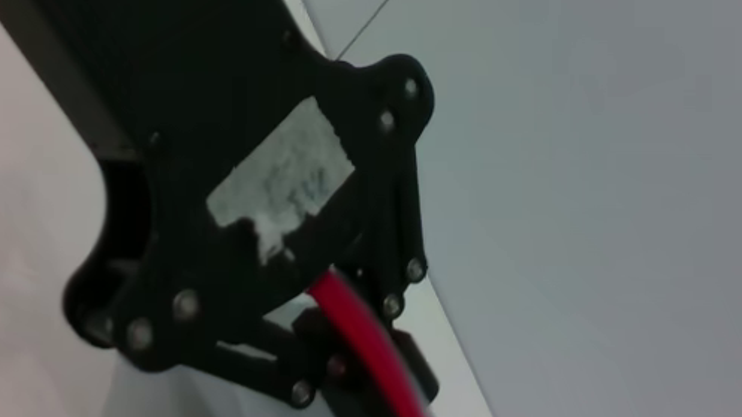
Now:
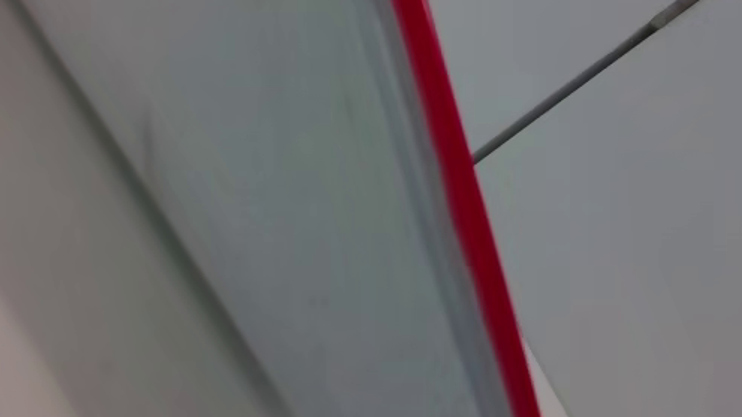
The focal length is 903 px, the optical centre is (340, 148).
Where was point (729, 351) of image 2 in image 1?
out of view
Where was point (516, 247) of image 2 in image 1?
out of view
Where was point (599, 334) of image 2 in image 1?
out of view
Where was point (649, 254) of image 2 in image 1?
out of view
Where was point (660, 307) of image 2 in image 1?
out of view
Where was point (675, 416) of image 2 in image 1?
out of view
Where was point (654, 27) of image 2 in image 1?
out of view
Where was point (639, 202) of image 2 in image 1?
out of view
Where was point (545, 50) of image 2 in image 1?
out of view
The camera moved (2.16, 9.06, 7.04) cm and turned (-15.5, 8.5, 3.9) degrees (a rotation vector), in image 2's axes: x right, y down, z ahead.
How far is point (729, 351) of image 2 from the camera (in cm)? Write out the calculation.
Same point in image 1: out of view, so can't triangulate
Estimated depth: about 36.1 cm
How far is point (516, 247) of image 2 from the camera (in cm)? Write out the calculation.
Same point in image 1: out of view, so can't triangulate
Estimated depth: about 40.0 cm
